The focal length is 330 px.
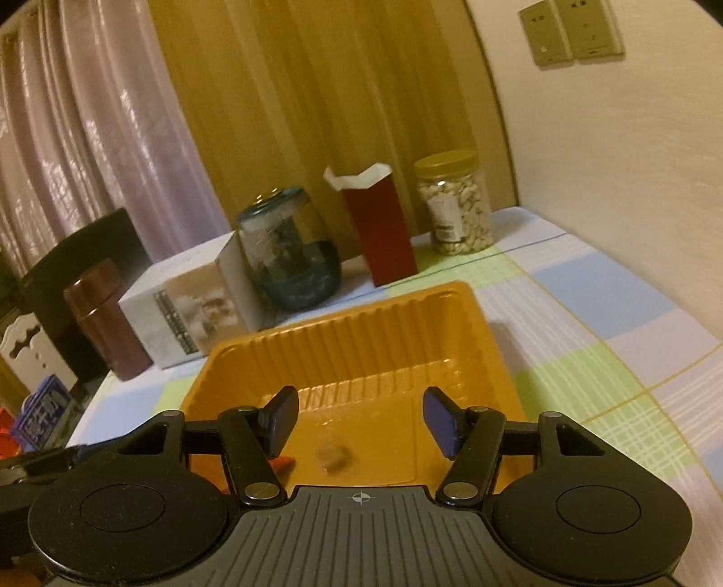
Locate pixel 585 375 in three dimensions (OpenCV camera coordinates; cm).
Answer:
(18.5, 5.2, 23.1)

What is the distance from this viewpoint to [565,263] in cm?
36.7

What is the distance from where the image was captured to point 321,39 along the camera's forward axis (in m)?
0.393

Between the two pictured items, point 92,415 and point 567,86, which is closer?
point 567,86

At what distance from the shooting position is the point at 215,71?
1.299 ft

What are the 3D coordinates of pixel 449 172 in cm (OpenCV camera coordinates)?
(11.8, -18.4, 41.2)

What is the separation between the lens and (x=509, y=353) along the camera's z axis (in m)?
0.287

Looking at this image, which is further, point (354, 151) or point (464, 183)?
point (354, 151)

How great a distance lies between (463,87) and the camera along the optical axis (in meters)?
0.447

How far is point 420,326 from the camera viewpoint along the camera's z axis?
30.1 cm

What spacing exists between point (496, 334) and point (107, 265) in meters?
0.571

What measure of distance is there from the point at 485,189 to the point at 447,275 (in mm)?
138

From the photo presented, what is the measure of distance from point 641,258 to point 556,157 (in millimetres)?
192

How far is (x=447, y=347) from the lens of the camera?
302mm

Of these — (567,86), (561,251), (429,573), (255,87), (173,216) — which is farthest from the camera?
(173,216)

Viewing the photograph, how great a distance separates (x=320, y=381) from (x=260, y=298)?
23.0 cm

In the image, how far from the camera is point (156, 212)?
4.137ft

